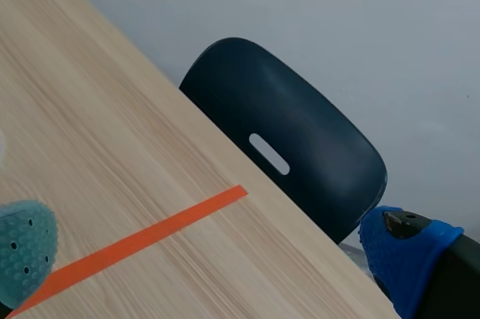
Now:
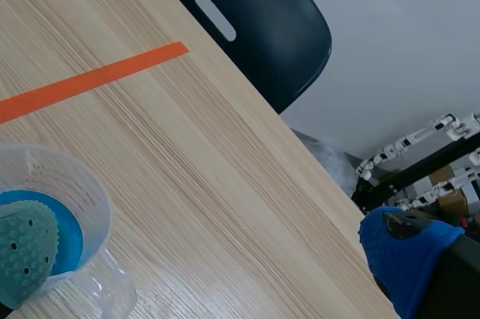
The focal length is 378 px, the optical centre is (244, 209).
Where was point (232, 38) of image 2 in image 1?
[286, 172]
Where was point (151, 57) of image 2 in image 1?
[213, 203]
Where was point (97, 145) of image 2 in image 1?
[161, 300]
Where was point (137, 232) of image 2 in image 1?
out of view
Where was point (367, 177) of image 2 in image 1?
hidden
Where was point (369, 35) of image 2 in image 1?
[417, 152]
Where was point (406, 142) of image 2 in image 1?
hidden
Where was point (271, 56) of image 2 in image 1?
[327, 187]
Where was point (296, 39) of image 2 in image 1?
[351, 171]
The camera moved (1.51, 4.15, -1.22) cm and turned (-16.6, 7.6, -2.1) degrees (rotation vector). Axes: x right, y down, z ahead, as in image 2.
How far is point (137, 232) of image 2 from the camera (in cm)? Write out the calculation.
Match in image 1: out of view, so can't triangulate
Depth ≈ 35.2 cm
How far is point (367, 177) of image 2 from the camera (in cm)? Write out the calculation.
Match in image 1: hidden, so can't triangulate
Depth ≈ 182.7 cm
